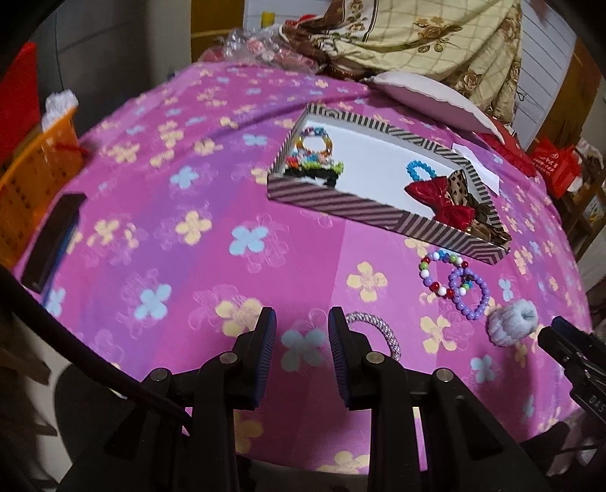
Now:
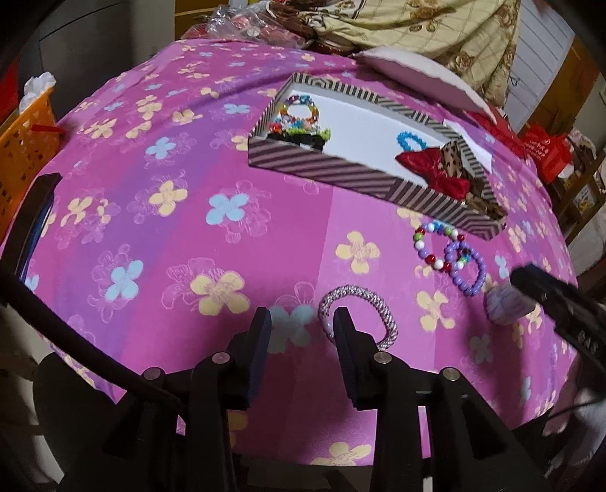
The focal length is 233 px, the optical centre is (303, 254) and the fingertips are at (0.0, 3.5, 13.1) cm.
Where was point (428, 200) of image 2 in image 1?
[434, 230]
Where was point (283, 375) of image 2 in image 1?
[296, 390]
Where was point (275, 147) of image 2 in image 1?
[292, 183]
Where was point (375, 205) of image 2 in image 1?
[384, 236]
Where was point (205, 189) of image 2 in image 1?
[228, 221]
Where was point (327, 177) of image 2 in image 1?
[340, 211]
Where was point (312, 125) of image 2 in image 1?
[326, 158]
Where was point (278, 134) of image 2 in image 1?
[295, 168]
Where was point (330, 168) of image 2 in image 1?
[343, 203]
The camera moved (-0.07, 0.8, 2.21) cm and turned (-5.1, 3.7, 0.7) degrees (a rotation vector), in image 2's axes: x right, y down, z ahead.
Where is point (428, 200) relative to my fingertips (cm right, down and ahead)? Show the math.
Same point in image 1: (434, 230)
Lens distortion: large, but it has little effect on this depth
Corrected for the turn = (434, 230) rotated by (5.1, -3.7, -0.7) degrees = (416, 208)
Parallax in x = 416 − 428 = -12 px
Pixels from centre = 416 − 303 = 113 px
Depth = (focal length × move right − pixels from centre × move ahead) / parallax = (233 × (-0.07) − 113 × 2.21) / (-12) = (-16.31 − 249.73) / (-12) = -266.04 / (-12) = 22.2 cm
Right of the camera ≈ 13.5 cm
Down from the camera ≈ -5.9 cm
From the fingertips = (right, down, depth) − fingertips = (13.5, -5.9, 22.2) − (0.0, 3.5, 13.1) = (13.5, -9.4, 9.1) cm
Would the fingertips close on that exact spot? no
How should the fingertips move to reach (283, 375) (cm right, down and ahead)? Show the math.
Same point in image 1: (296, 390)
Lens distortion: too large to triangulate
Depth by eye ≈ 14.3 cm
Right of the camera ≈ -1.4 cm
Down from the camera ≈ 8.2 cm
From the fingertips = (right, down, depth) − fingertips = (-1.4, 8.2, 14.3) − (0.0, 3.5, 13.1) = (-1.4, 4.7, 1.2) cm
Would the fingertips close on that exact spot? no
